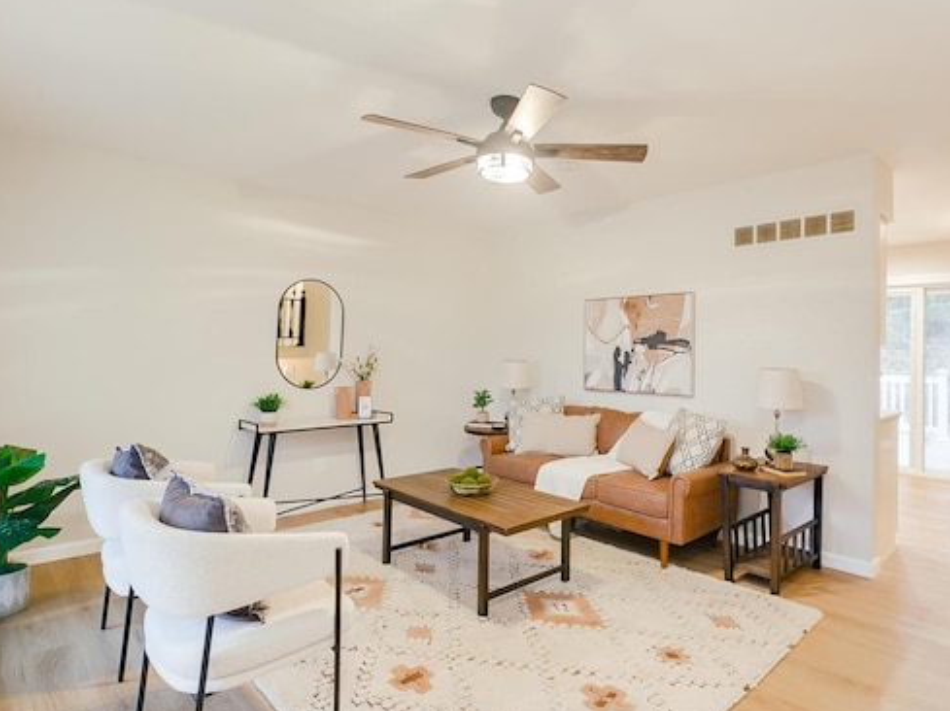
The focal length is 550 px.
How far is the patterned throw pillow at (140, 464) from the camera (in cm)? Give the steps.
Opposite edges: (107, 466), (172, 469)
Physical size ≈ 28.8 cm
Size in pixels = √((172 − 107)² + (469 − 466)²) = 65 px
Distance = focal length × physical size ÷ size in pixels = 550 × 28.8 ÷ 65 = 243.7 cm
